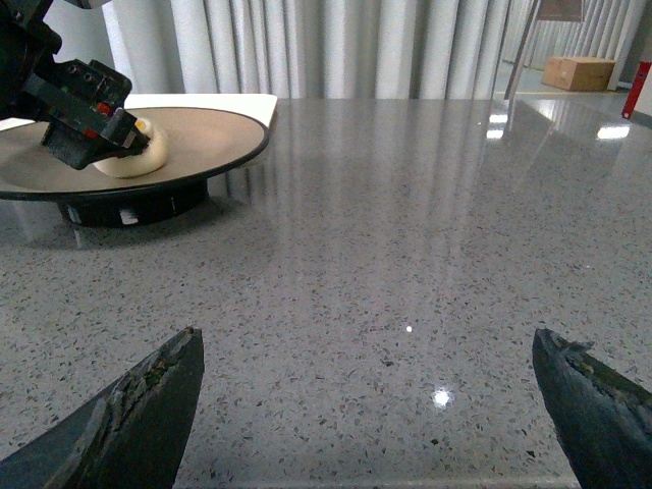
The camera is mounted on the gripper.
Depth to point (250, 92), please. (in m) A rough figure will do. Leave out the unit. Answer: 0.69
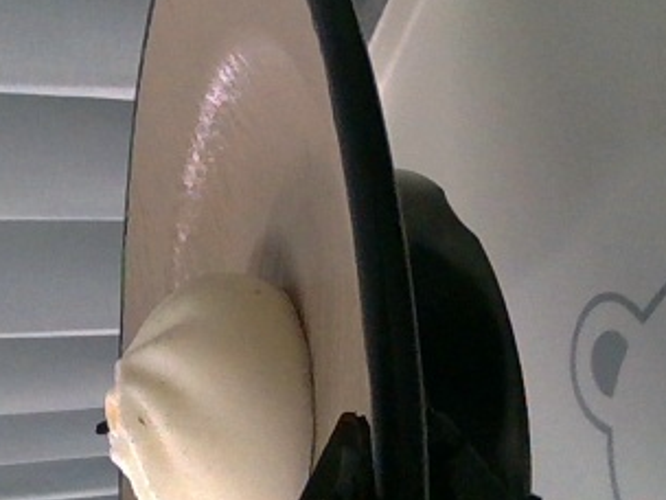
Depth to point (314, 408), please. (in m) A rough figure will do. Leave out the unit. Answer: 0.17
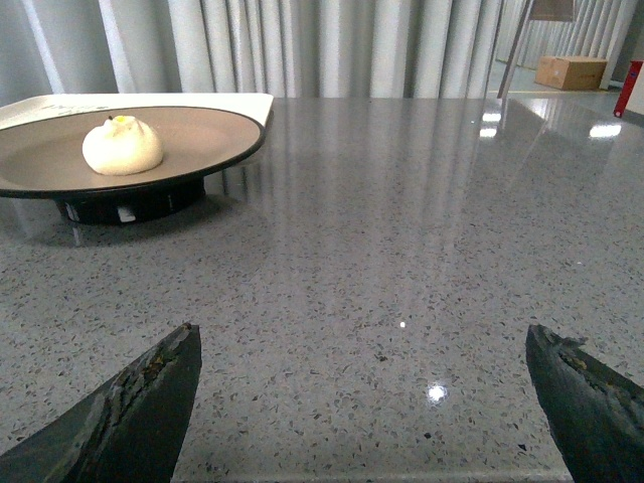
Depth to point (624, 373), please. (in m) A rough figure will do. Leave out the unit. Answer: 0.17
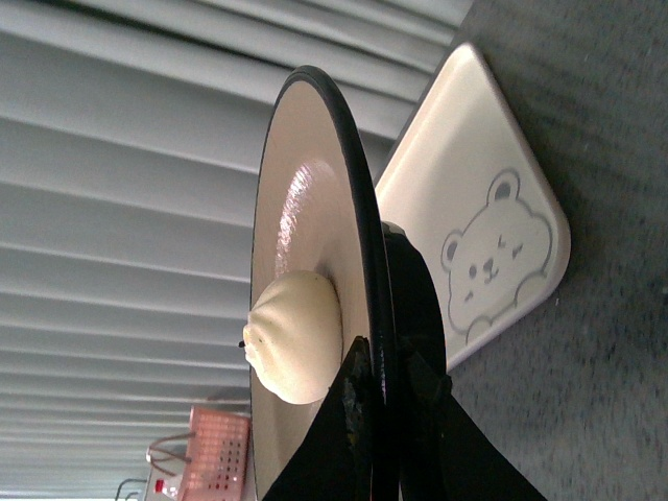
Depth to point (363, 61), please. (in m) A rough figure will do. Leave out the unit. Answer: 0.42
